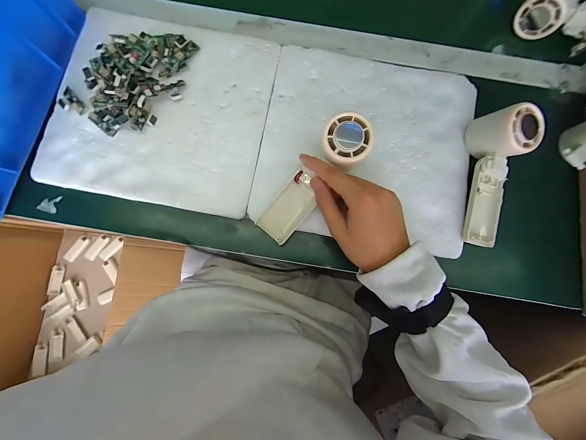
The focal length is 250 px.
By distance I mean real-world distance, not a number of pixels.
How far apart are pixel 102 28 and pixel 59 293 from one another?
97.9 cm

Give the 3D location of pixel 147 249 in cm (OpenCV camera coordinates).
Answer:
(-42.8, 8.5, 73.6)

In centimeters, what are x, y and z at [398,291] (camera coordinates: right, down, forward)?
(10.3, 6.9, 24.4)

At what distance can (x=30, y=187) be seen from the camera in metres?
0.311

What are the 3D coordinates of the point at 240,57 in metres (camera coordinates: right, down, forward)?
(-0.070, -0.217, 0.334)

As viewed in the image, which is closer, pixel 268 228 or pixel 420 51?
pixel 268 228

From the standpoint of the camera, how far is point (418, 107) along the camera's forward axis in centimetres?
33.6

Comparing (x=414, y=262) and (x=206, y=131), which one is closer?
(x=414, y=262)

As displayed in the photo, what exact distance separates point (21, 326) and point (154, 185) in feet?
3.214

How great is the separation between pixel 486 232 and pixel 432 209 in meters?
0.070

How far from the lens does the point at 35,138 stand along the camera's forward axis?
32.3 centimetres

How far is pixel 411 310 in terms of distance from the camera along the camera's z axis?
0.812 ft

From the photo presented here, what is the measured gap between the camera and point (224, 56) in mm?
333

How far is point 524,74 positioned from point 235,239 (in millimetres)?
465

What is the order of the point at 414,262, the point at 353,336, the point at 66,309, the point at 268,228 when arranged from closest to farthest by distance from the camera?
the point at 414,262, the point at 268,228, the point at 353,336, the point at 66,309

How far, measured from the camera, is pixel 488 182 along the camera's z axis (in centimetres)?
30.9

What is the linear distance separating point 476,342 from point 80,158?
498 millimetres

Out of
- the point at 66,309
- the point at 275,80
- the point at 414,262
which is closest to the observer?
the point at 414,262

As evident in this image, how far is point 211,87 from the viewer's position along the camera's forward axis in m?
0.328

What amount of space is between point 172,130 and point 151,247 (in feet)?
1.757

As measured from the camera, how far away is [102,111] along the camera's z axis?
30.6cm

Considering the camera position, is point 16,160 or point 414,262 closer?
point 414,262

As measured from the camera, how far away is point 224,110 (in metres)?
0.326
